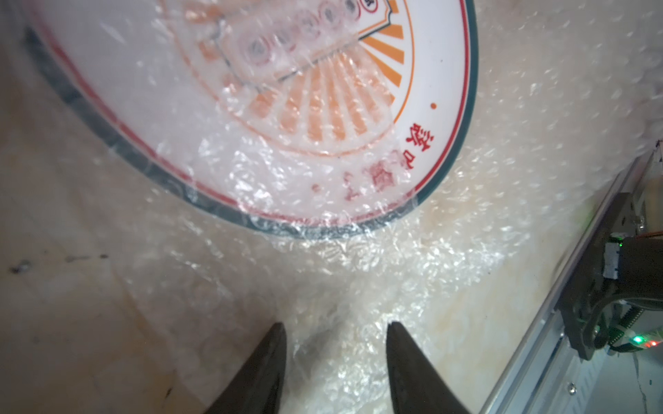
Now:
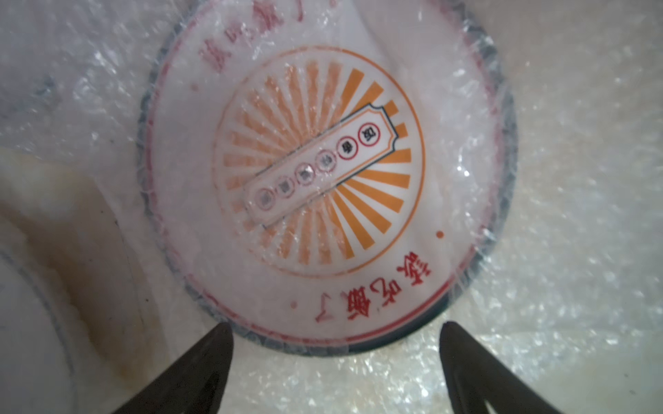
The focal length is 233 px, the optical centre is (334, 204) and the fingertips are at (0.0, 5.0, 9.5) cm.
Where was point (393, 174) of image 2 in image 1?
[391, 47]
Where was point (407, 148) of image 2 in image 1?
[400, 25]
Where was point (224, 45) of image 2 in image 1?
out of view
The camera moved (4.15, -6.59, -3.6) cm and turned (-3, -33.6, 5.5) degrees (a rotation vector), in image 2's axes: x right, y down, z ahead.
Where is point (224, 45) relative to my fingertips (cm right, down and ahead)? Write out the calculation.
In image 1: out of view, so can't triangulate
Estimated depth ≈ 12.3 cm
Right of the camera ≈ -5.8 cm
Down from the camera ≈ -7.9 cm
Offset = (right, down, depth) - fingertips = (-5.8, -7.9, 12.3) - (0.0, 5.0, 9.5) = (-5.8, -12.9, 2.8) cm
Between the fingers? no
